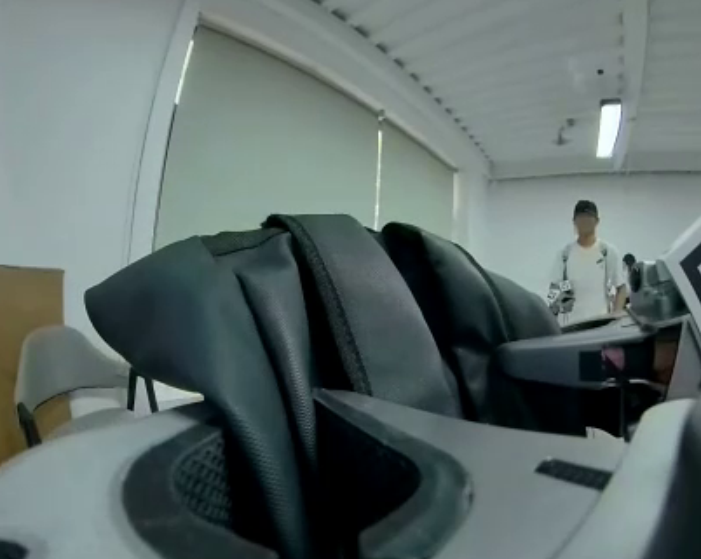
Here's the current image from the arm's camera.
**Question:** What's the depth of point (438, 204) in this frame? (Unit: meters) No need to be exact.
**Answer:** Its depth is about 3.14 meters.

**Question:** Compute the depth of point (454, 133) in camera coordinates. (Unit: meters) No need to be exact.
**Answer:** Roughly 2.81 meters from the viewpoint.

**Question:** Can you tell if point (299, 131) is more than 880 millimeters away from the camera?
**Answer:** Yes

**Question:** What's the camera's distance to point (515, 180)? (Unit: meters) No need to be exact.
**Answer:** Point (515, 180) sits about 3.71 meters away.

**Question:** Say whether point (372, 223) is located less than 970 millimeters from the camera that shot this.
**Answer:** No

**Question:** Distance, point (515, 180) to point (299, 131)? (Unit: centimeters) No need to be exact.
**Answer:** Somewhere around 357 centimeters.

